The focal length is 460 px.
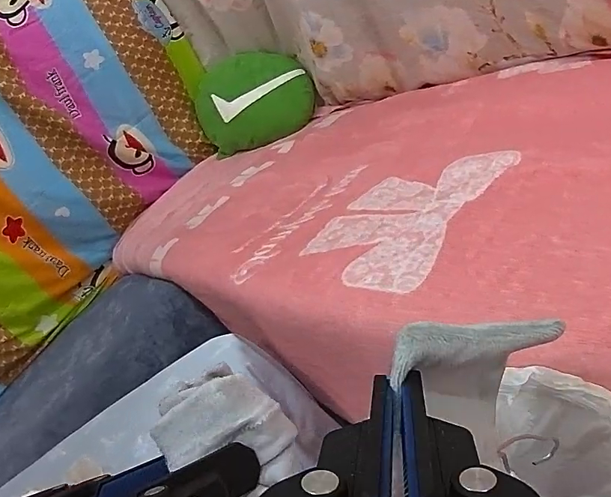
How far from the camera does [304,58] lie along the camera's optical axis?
4.121ft

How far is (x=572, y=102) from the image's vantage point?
580 millimetres

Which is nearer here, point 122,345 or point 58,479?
point 58,479

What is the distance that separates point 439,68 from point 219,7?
67.7 cm

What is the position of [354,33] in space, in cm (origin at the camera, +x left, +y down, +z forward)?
(-10.0, -52.8, 105.1)

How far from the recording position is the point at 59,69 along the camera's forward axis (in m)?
1.034

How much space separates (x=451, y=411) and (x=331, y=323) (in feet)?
1.125

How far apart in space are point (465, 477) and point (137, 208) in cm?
127.7

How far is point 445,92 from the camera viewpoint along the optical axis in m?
0.908

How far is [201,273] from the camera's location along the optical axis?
770 millimetres

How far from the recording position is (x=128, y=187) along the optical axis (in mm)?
1213

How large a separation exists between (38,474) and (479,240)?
2.375 ft

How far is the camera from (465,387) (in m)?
0.136

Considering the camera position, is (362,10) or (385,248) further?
(362,10)

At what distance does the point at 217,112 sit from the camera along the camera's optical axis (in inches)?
51.37

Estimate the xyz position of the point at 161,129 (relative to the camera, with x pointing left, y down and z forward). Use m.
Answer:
(0.425, -0.341, 1.271)

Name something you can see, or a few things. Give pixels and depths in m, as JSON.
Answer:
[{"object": "flat grey cloth mask", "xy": [463, 357], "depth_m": 0.131}, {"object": "rolled sock", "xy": [219, 413], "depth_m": 0.162}]

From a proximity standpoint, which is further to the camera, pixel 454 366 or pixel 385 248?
pixel 385 248
